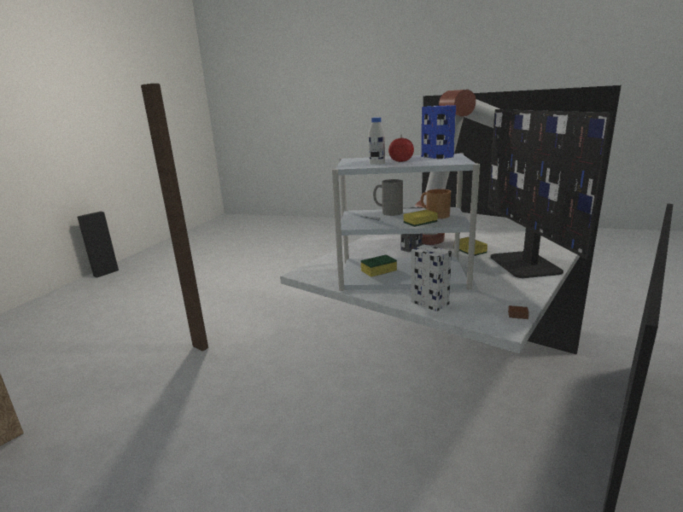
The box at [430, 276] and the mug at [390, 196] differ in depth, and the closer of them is the box.
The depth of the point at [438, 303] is four feet.
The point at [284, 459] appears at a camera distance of five feet.
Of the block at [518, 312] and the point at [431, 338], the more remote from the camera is the point at [431, 338].
